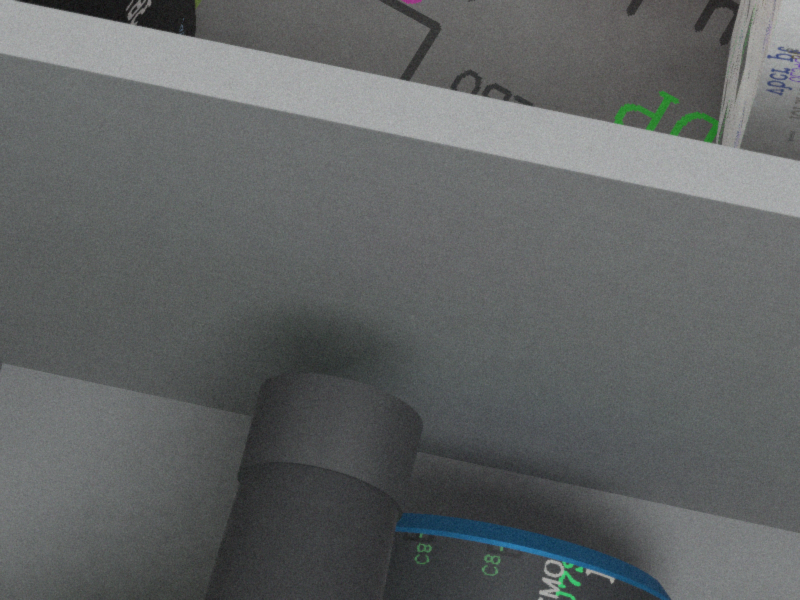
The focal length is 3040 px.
Input: how far behind the spot at pixel 799,104, depth-wise, is the spot at pixel 195,19?
Output: Around 15.7 centimetres.
Input: how far behind the spot at pixel 724,234, depth-wise, is the spot at pixel 171,455?
Output: Around 19.8 centimetres.
Input: how far behind the spot at pixel 547,320, depth-wise, is the spot at pixel 42,527?
Output: Around 12.3 centimetres.
Input: Give me the range from the camera to the spot at pixel 393,357.
Output: Around 60.3 centimetres.
Input: If you stretched a string from the spot at pixel 393,357 straight to the spot at pixel 42,527, how long would it be?
Output: Around 11.3 centimetres.
Input: What's the straight distance from the spot at pixel 724,234 over to the spot at pixel 171,455?
Output: Around 22.7 centimetres.
